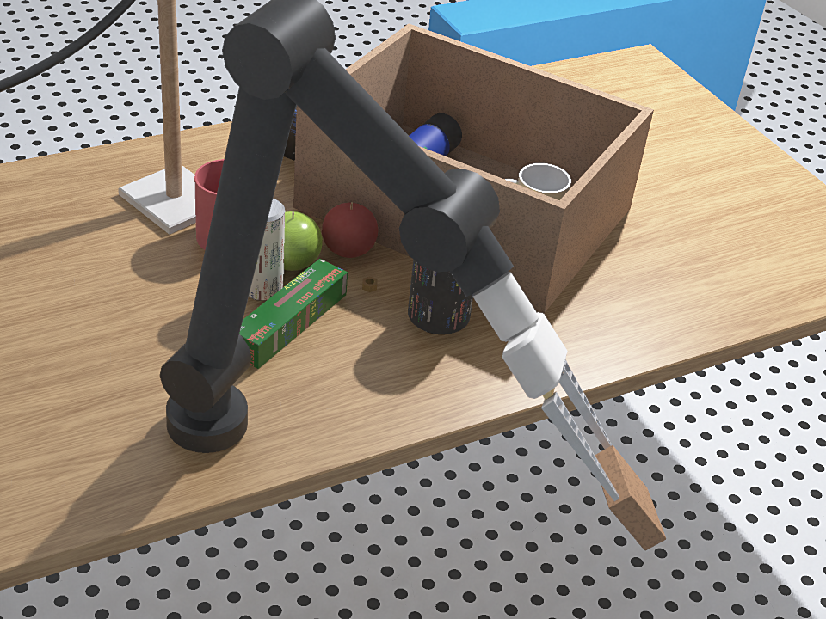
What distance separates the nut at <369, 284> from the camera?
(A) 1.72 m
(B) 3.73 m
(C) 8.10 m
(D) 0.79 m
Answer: A
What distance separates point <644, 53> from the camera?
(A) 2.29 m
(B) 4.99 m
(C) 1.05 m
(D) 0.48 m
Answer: A
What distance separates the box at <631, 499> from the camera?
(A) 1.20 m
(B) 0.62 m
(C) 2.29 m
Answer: A
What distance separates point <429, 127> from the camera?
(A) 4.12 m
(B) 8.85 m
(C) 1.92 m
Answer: C
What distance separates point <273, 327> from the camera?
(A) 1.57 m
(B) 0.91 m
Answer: A
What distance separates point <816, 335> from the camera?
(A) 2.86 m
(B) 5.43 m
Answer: A
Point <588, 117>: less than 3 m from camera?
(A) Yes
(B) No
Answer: A
